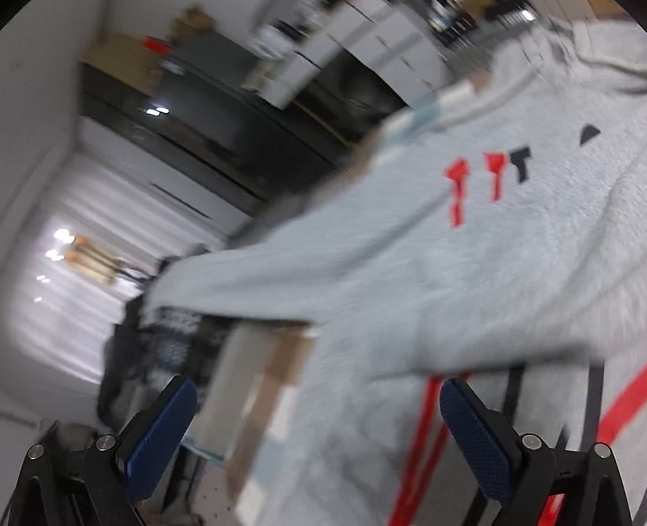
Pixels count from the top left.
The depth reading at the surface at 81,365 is 6.2 ft.
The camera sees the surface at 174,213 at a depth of 9.1 ft.
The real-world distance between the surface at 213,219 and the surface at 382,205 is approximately 9.6 ft.
